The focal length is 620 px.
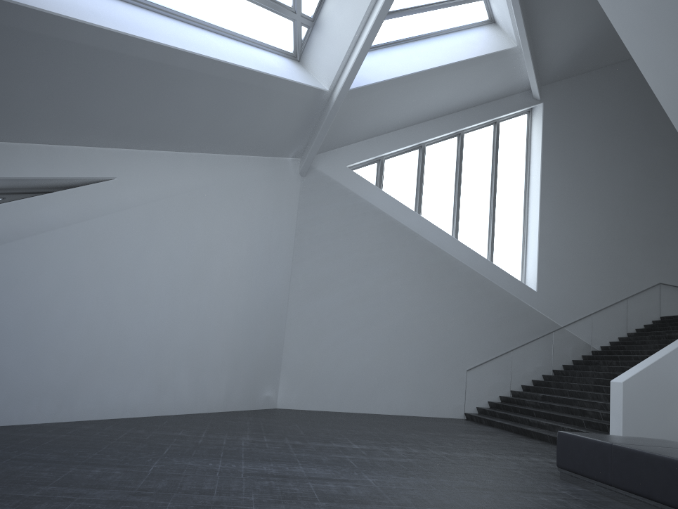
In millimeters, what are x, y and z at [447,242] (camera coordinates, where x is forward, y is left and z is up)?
(16958, -2972, 317)

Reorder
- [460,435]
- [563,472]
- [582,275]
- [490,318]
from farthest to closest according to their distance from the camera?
[582,275], [490,318], [460,435], [563,472]

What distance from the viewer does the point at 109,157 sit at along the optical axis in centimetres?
973

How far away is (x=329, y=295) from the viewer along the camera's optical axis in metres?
15.3

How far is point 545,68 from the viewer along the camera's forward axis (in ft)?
60.0

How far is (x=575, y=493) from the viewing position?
6710 millimetres

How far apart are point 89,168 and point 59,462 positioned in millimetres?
4858

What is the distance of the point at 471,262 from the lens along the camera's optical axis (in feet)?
56.5

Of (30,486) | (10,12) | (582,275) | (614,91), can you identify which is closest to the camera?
(30,486)

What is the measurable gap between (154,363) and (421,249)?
8320 millimetres

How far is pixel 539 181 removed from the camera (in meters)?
18.7

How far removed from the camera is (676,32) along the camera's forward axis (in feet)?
33.2

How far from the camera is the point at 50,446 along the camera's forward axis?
263 inches

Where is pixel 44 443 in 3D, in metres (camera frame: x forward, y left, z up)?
(6.82, 3.20, -2.06)

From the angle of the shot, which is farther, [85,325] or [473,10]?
[473,10]

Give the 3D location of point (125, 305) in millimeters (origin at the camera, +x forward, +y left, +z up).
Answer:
(9820, 3349, -798)

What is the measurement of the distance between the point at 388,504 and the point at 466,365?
38.8ft

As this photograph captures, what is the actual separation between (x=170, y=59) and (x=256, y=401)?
7.49 metres

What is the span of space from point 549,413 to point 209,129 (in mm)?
9232

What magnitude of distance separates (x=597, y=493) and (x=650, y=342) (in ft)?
38.9

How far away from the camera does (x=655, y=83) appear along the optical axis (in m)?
11.5

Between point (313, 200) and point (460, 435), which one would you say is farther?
point (313, 200)
